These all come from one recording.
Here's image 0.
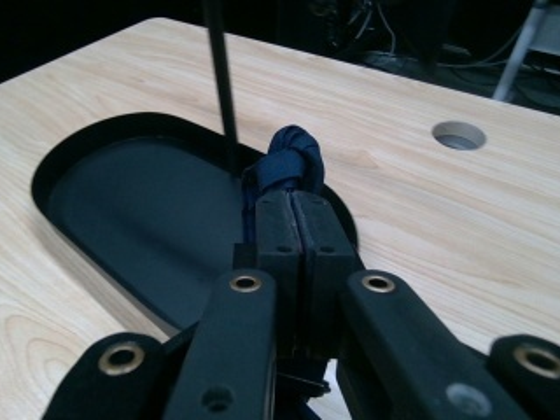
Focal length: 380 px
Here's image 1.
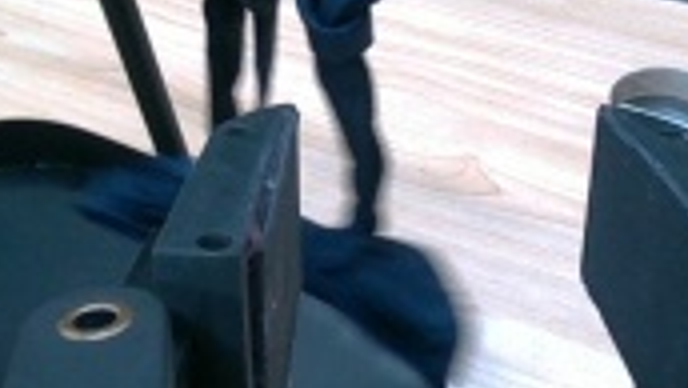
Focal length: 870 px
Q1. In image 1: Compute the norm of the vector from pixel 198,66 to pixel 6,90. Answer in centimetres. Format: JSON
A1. {"value_cm": 10.8}

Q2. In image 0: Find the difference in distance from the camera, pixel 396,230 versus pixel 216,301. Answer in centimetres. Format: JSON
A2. {"value_cm": 23.3}

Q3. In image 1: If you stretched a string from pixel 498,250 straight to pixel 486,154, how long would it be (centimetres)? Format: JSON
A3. {"value_cm": 5.8}

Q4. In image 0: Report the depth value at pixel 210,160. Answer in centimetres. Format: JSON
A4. {"value_cm": 36.0}

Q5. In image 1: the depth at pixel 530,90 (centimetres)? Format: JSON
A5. {"value_cm": 42.3}

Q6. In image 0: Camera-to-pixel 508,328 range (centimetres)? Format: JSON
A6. {"value_cm": 24.2}

